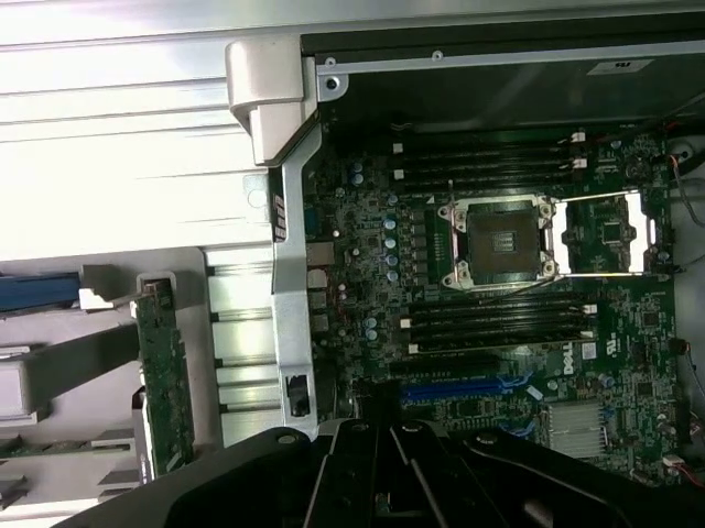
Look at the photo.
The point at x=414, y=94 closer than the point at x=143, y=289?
yes
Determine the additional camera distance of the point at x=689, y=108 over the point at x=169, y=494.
247 mm
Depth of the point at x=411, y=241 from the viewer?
352 mm
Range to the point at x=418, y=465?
90 mm
